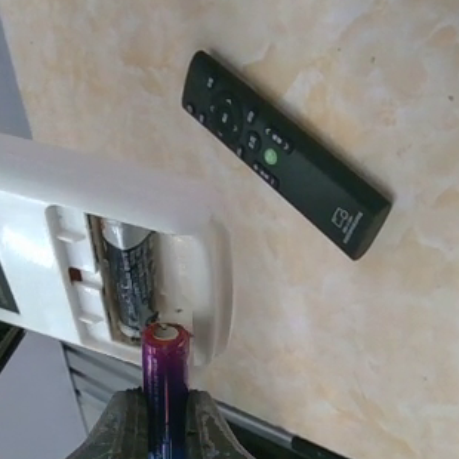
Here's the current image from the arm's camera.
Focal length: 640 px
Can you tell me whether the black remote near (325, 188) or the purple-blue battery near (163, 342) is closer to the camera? purple-blue battery
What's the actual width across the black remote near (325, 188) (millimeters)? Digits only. 35
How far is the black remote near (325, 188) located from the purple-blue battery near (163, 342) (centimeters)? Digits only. 22.9
